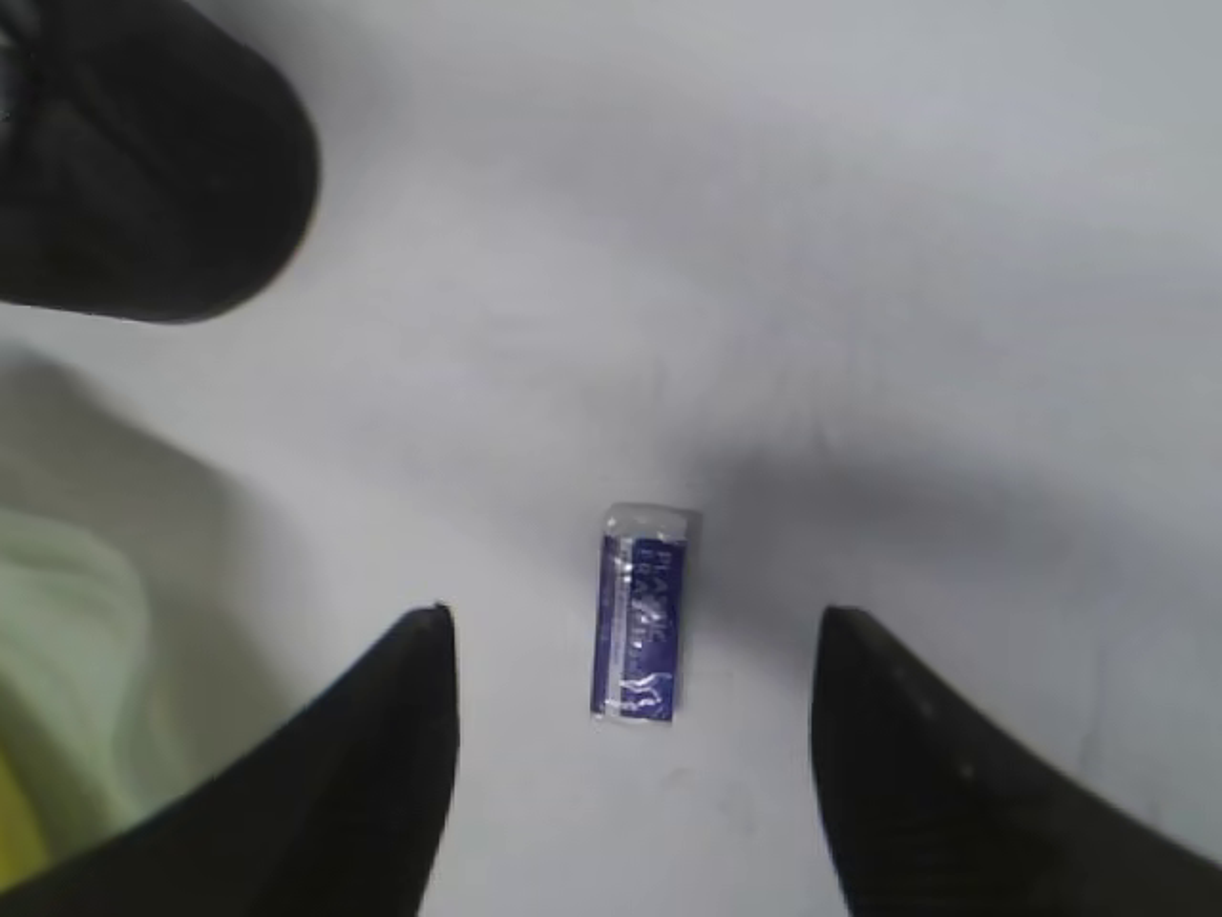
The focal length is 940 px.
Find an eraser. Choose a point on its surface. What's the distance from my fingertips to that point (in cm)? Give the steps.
Where the fingertips would meet: pixel (632, 701), depth ≈ 12.0 cm
Eraser: pixel (644, 614), depth ≈ 23.3 cm
Ahead = object depth − fingertip depth = 23.3 − 12.0 = 11.3 cm
Right of the fingertips ≈ 0.5 cm
Down from the fingertips ≈ 1.2 cm
Total distance = √(ahead² + right² + down²) = √(11.3² + 0.5² + 1.2²) = 11.4 cm
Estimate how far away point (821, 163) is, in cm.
24.3
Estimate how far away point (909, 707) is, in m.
0.09
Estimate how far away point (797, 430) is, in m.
0.24
